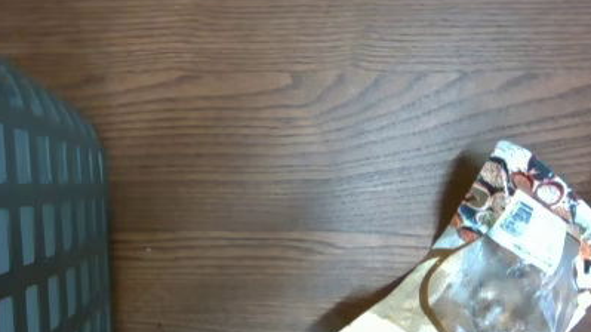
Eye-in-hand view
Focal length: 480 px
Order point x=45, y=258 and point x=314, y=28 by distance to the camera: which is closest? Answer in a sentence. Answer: Point x=45, y=258 is closest.
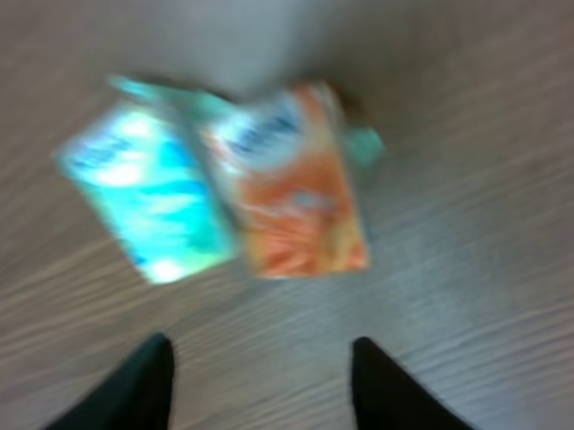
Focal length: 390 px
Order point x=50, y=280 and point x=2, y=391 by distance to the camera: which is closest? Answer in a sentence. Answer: Point x=50, y=280 is closest.
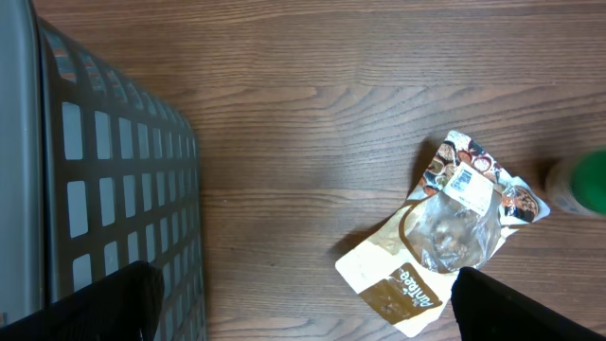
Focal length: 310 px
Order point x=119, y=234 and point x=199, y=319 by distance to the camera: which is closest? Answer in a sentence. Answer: Point x=119, y=234 is closest.
